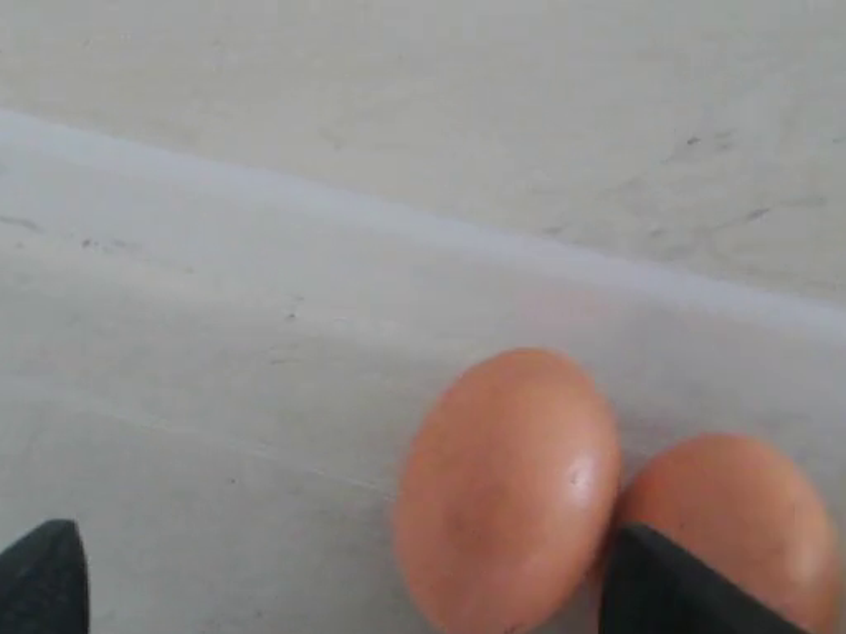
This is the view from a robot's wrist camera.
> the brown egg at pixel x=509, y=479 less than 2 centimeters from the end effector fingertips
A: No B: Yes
A
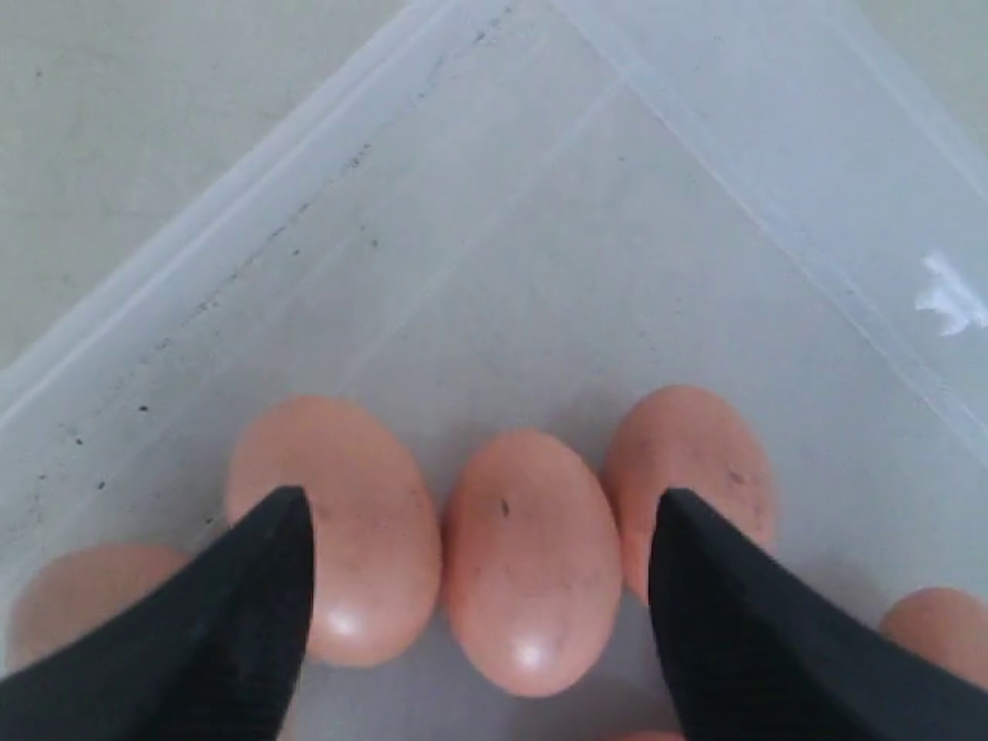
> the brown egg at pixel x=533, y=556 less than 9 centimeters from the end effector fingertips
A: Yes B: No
A
